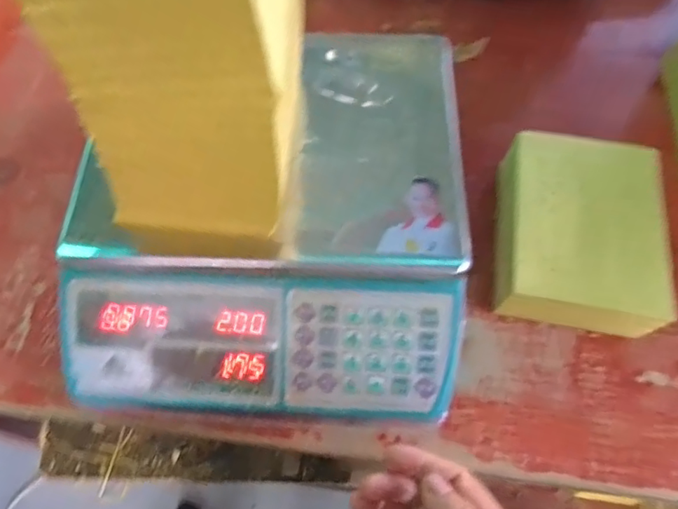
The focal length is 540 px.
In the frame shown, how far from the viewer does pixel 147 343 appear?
1.289 ft

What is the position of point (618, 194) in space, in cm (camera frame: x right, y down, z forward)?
(22.8, -4.9, 46.1)

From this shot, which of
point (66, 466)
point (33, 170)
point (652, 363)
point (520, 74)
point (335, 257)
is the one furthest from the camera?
point (66, 466)

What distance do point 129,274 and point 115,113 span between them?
0.129 meters

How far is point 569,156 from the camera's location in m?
0.476

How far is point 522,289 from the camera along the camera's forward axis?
0.425 metres

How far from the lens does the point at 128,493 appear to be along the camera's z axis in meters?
1.172

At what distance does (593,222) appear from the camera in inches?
17.72

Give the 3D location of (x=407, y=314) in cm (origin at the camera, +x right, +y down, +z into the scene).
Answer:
(5.0, 4.4, 39.7)

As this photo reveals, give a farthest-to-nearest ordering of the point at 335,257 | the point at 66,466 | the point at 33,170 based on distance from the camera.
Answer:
the point at 66,466 → the point at 33,170 → the point at 335,257

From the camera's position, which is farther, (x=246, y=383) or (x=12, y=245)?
(x=12, y=245)

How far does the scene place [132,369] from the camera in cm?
39.3

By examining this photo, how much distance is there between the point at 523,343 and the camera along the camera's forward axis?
18.31 inches

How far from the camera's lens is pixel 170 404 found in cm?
39.5

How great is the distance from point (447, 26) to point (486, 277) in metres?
0.314

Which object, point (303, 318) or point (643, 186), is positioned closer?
point (303, 318)

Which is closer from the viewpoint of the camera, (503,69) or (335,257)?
(335,257)

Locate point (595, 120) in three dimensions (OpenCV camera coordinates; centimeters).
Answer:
(26.4, -13.9, 57.9)

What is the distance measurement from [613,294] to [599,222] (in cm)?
6.3

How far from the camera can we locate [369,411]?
1.322 ft

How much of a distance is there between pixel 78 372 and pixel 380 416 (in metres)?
0.233

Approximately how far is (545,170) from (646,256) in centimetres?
10.2

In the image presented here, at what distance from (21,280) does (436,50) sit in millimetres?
427
